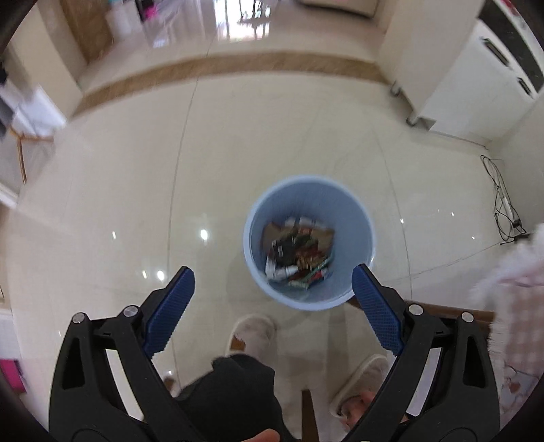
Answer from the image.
**Please identify which of the spot at (122, 234) and the spot at (342, 373) is nearest the camera.**
spot at (342, 373)

**What distance is the spot at (128, 148) from the camera at in m? Leave out the unit.**
0.713

**Is the spot at (288, 145) located more distant from the camera compared to the spot at (113, 92)? Write 1 for yes and 0 for no.**
0

**Is the spot at (294, 49) located more distant from the camera compared to the spot at (232, 99)? Write 1 for yes and 0 for no.**
1

**How far does the spot at (342, 373) sit from the spot at (288, 145) in m? Leave out the unit.**
0.795

**Give me the direct distance from the spot at (113, 92) to the spot at (122, 234). [m] Leave out the unit.**
0.986

